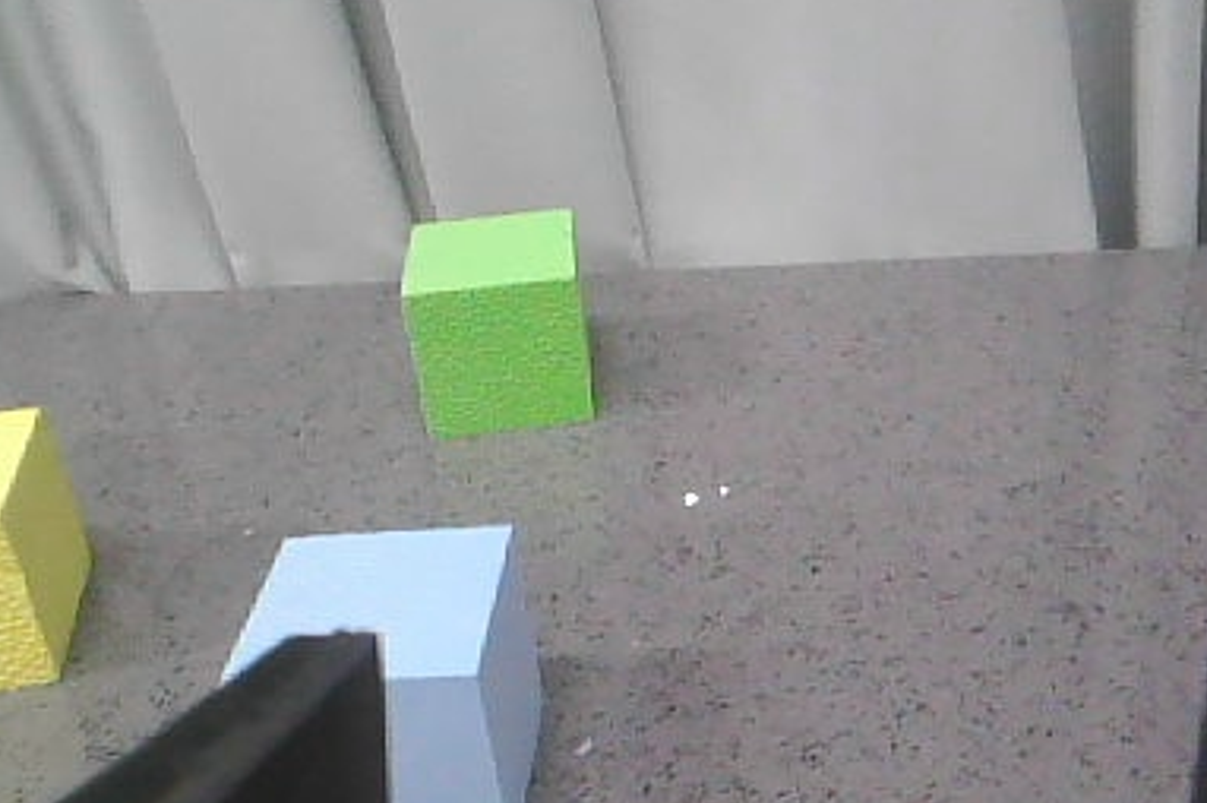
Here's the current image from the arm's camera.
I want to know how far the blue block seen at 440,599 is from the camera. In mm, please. around 382 mm
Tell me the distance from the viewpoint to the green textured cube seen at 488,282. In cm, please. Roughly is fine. around 54 cm
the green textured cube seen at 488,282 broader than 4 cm yep
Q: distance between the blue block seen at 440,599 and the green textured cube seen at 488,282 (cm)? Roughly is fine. around 18 cm
